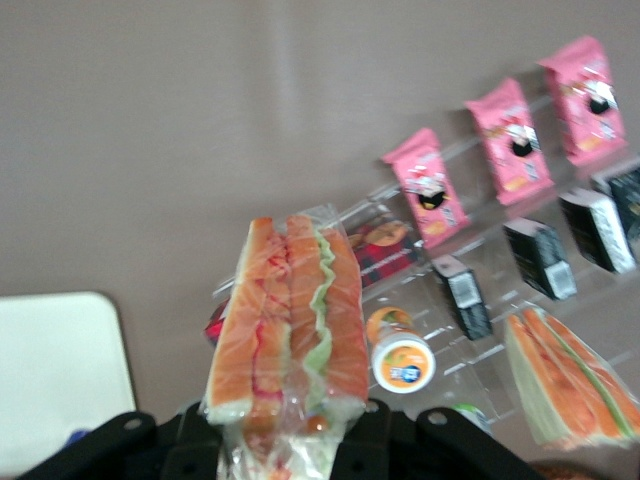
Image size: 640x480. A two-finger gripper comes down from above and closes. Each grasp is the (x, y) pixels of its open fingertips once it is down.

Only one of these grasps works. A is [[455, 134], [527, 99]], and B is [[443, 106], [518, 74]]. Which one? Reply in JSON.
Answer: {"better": "A", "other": "off_balance"}

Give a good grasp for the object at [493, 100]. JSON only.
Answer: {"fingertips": [[461, 150], [537, 126]]}

